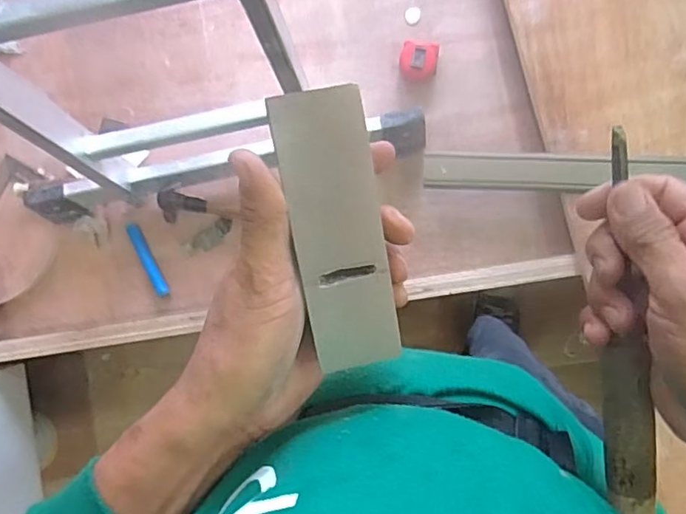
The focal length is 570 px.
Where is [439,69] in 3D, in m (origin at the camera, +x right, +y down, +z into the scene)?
(0.169, -0.328, 0.985)

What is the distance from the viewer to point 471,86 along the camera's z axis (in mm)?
977

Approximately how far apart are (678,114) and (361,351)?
0.847 m

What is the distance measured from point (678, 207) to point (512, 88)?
74.5 centimetres

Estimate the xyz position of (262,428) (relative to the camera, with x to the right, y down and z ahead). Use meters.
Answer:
(-0.043, 0.093, 0.308)

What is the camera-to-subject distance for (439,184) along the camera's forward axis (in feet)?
3.057

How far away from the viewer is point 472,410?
329 mm

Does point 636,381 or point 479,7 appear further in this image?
point 479,7

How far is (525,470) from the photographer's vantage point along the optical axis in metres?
0.275

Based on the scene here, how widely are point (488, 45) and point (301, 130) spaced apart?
81.0cm

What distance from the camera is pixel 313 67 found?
100.4cm

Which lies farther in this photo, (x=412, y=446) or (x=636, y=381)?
(x=636, y=381)

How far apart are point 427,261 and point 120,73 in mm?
646

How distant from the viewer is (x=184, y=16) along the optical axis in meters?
1.030

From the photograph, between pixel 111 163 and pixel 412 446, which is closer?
pixel 412 446

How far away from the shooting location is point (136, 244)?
1.030m

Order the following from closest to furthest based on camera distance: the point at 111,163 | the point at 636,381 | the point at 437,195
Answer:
the point at 636,381 → the point at 111,163 → the point at 437,195

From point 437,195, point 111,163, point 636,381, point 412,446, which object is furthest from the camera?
point 437,195

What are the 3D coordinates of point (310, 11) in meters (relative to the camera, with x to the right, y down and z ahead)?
(-0.056, -0.433, 1.005)

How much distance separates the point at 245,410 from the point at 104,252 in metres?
0.844

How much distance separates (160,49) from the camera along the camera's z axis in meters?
1.034

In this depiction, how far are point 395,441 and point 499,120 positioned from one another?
0.818 meters

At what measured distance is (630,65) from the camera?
90.3cm
